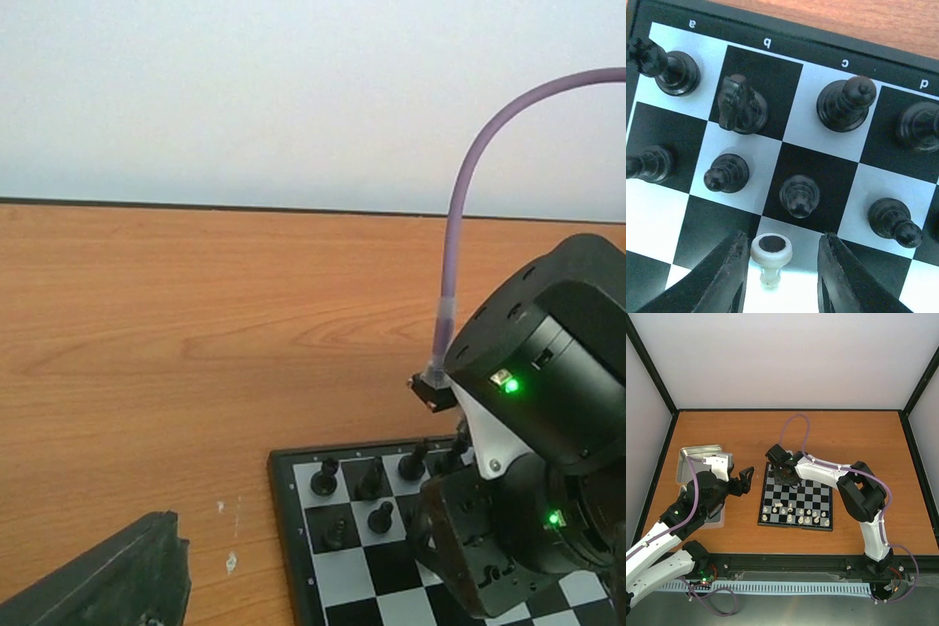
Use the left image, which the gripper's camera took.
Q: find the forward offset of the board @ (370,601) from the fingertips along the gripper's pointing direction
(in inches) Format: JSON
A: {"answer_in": 6.4}
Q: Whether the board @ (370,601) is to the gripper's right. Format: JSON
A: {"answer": false}
